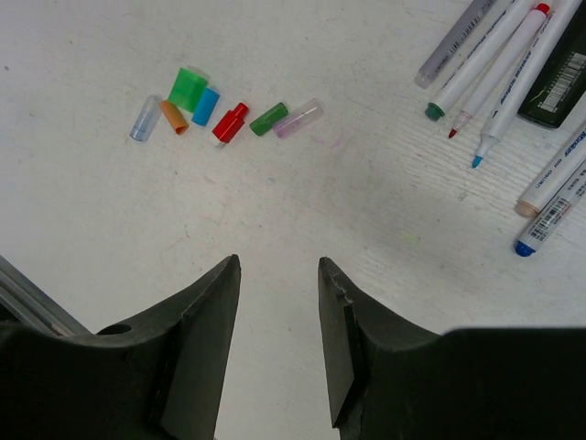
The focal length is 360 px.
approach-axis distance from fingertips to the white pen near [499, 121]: 10.6 centimeters
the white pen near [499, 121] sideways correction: right: 13.2 centimeters
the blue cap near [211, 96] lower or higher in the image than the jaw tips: higher
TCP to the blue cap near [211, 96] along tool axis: 18.8 centimeters
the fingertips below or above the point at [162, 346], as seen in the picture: above
